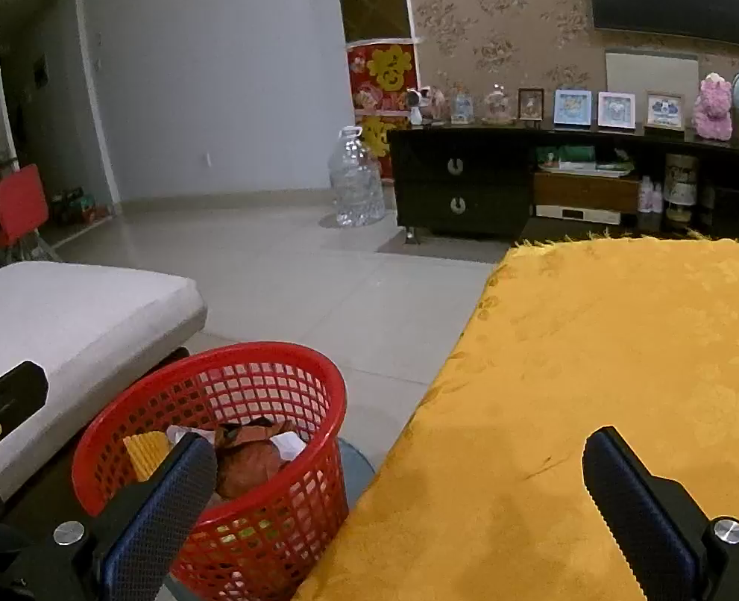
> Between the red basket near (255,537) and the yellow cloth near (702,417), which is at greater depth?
The yellow cloth sits farther back.
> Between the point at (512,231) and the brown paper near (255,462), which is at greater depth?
The point at (512,231) sits farther back.
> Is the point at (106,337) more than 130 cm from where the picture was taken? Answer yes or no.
no
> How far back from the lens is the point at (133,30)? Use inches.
It's 96.8 in away.
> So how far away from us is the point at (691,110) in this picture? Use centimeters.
Approximately 108.2 cm.
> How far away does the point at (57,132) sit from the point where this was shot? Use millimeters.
Approximately 3362 mm.
